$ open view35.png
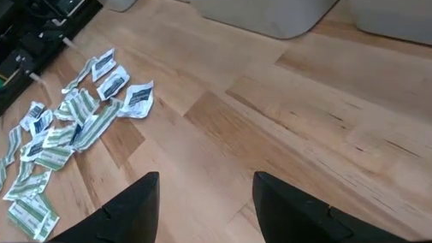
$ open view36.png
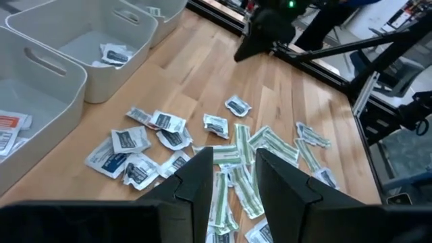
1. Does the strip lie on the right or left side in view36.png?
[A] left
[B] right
B
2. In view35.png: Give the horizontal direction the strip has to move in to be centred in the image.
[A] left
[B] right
B
